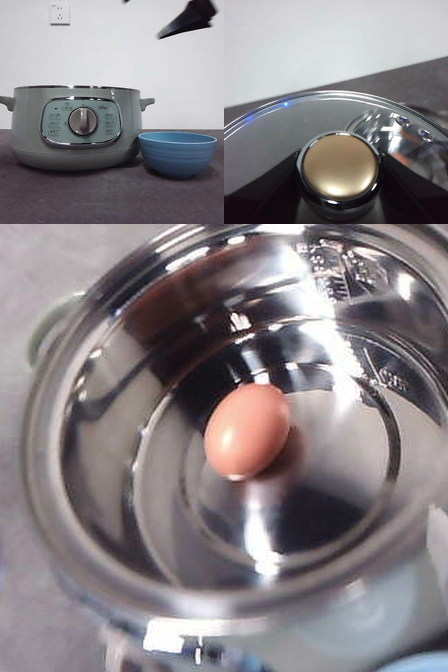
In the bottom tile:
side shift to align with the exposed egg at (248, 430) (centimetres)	1.5 right
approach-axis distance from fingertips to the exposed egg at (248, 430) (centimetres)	19.3
